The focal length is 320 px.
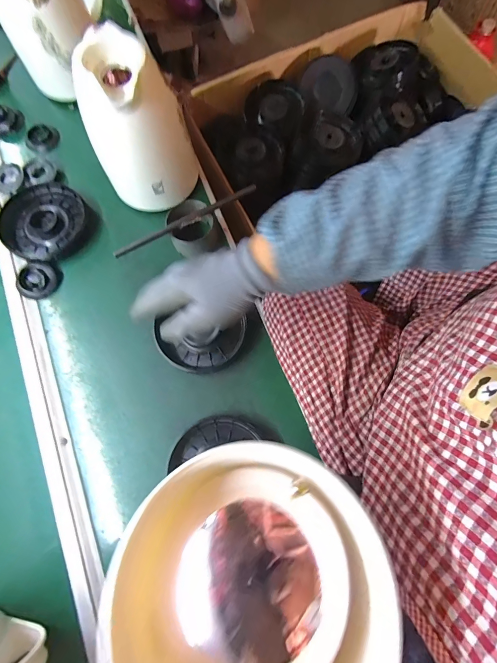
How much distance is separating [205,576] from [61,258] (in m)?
0.50

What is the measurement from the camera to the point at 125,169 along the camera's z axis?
474 millimetres

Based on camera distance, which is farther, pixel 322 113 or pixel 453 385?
pixel 322 113

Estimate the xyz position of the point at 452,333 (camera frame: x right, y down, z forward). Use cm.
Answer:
(19.0, 0.2, 29.2)

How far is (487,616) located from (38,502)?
1.756 feet

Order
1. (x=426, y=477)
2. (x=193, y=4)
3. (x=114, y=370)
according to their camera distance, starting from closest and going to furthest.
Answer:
1. (x=426, y=477)
2. (x=114, y=370)
3. (x=193, y=4)

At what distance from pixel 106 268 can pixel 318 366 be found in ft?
1.25

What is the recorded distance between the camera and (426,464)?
0.739 feet

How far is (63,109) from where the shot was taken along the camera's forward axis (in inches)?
24.08

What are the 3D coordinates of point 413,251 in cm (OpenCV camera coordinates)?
(13.7, -6.6, 26.1)

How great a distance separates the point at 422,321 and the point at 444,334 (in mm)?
107

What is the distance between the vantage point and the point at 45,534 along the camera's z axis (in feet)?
1.49

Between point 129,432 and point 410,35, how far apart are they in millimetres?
1176

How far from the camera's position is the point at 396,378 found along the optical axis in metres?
0.32

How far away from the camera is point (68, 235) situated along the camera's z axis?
0.54 m

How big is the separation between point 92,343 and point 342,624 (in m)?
0.46

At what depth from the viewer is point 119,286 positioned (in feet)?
1.73

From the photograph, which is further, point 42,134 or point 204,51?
point 204,51

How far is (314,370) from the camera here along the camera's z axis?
0.41 m

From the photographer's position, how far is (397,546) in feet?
0.75

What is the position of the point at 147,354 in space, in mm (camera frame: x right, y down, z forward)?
(-157, 36, 496)

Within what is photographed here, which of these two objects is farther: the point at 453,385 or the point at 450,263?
the point at 450,263

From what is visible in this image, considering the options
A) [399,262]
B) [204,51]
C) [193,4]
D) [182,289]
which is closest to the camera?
[399,262]
